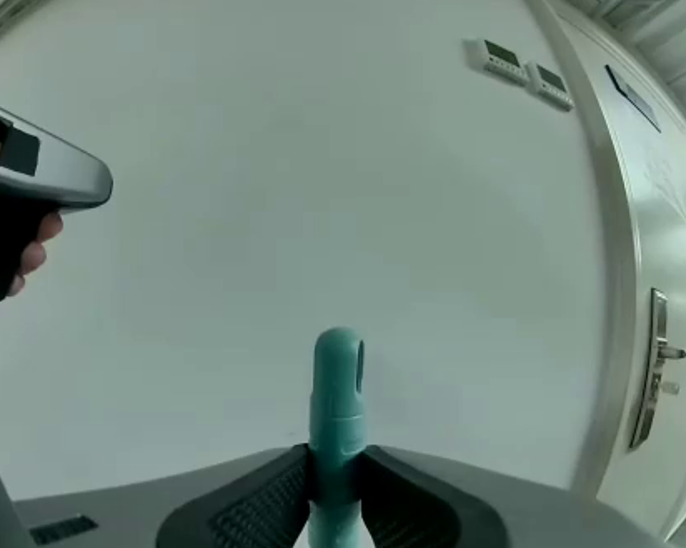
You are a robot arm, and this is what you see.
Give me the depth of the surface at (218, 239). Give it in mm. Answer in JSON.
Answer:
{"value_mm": 251}
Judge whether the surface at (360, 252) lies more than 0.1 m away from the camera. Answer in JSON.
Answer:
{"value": true}
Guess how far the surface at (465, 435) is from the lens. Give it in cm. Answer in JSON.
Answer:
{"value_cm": 24.5}
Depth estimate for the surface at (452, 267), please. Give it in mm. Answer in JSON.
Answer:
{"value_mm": 277}
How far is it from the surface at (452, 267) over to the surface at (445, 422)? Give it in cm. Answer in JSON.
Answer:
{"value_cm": 17.8}
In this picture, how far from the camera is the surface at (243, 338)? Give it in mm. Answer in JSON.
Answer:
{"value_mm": 236}
